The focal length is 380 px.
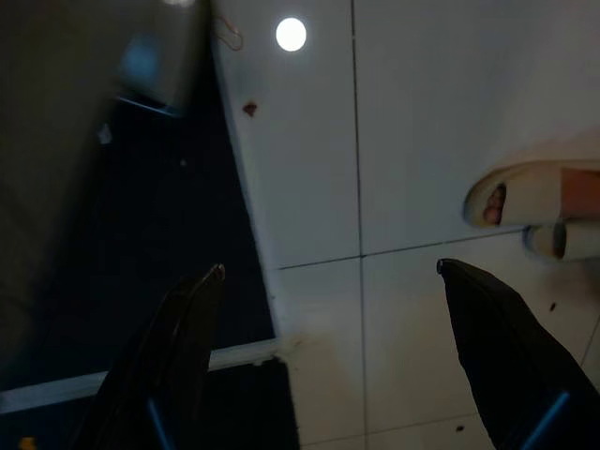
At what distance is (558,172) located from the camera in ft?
2.214

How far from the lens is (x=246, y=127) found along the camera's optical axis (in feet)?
1.925

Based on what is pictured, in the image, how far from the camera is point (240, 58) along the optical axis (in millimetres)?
545

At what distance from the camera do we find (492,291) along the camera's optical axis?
8.7 cm

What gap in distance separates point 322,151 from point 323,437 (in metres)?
0.736

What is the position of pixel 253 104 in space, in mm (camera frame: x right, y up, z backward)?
(-70, 174, -575)

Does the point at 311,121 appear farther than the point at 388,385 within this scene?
No

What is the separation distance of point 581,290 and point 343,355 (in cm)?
55.2

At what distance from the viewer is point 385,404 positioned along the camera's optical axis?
92.1 cm

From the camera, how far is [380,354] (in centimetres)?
85.2

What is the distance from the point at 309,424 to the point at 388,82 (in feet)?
2.604

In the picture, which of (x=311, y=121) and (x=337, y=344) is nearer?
(x=311, y=121)

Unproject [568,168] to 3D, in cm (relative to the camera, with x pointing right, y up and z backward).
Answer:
(49.0, 9.3, -68.8)

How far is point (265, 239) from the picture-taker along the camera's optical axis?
2.233 ft

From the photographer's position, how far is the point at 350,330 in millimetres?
813

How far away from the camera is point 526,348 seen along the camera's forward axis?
7.2cm

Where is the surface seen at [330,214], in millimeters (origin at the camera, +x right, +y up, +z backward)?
(55, 9, -681)

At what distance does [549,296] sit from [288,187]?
65.1cm

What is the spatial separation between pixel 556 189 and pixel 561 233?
0.123 metres

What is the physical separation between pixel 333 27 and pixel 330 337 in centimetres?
59.5
